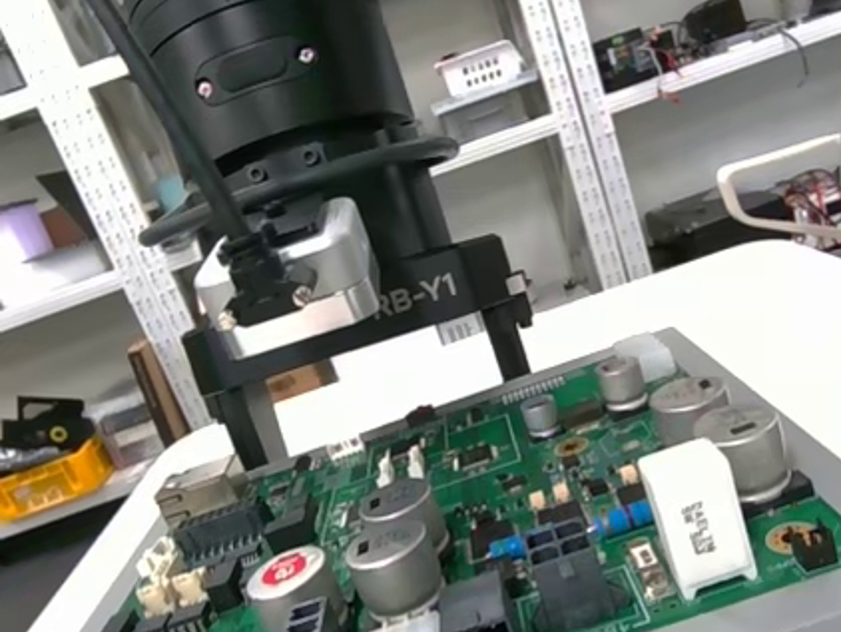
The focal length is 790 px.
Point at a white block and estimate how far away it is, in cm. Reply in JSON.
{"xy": [702, 529], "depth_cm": 14.6}
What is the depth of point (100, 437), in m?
2.65
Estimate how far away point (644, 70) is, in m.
2.46
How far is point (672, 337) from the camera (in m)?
0.28
